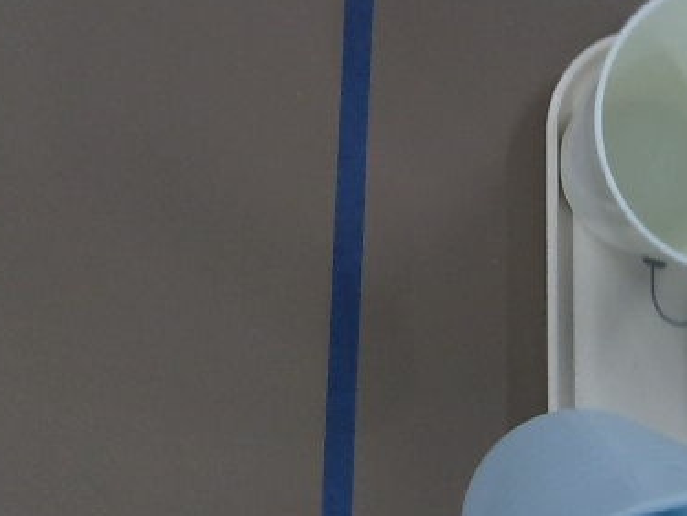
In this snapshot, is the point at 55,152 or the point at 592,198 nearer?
the point at 592,198

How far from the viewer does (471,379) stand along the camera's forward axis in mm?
289

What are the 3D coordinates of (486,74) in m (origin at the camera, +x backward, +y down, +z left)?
(-0.293, -0.065, -0.050)

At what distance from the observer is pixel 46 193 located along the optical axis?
11.59 inches

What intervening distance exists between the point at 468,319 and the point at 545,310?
0.027 meters

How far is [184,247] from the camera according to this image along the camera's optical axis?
0.293 meters

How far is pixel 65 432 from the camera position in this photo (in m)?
0.292

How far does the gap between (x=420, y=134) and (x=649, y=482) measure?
16.1cm

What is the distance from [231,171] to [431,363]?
94mm

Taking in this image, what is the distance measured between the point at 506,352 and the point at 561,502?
127 mm

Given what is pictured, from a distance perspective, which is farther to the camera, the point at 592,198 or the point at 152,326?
the point at 152,326

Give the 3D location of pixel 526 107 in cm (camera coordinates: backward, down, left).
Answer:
(-29.3, -5.3, -6.4)

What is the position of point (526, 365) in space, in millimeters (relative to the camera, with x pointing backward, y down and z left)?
(-289, 37, -62)

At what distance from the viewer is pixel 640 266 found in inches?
11.32

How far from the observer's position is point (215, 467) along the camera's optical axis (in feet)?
0.954

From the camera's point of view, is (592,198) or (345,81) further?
(345,81)

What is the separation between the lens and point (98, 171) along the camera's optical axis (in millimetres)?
295

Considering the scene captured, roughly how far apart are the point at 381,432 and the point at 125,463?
8.4 centimetres

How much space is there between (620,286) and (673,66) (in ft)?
0.250

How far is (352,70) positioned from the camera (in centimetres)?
29.4

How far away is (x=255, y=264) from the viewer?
29.2 cm
